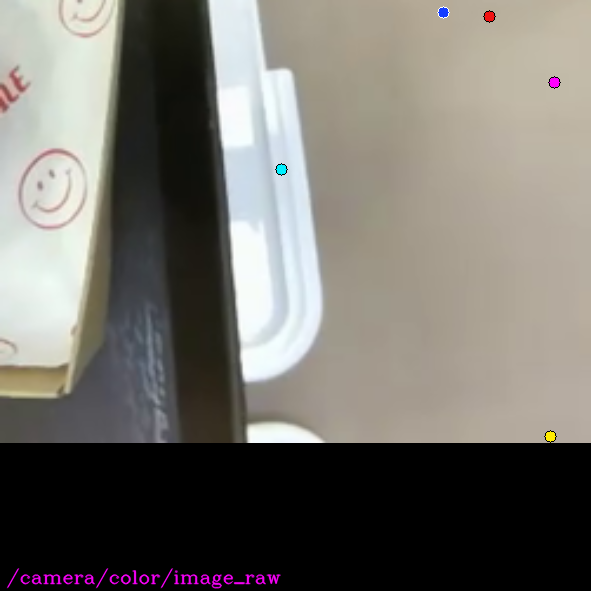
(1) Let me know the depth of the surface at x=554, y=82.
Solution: It's 0.476 meters away.
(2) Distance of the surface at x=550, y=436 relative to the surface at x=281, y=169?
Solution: Looks like 0.256 meters.
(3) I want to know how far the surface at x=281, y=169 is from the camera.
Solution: The camera is 0.419 meters from the surface at x=281, y=169.
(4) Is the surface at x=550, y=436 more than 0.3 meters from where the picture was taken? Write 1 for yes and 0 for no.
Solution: 1
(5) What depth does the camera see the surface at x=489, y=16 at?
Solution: 0.474 meters or so.
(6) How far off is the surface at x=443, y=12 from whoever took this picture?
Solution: The depth is 0.470 meters.
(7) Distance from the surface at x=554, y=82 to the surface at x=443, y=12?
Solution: Around 0.093 meters.
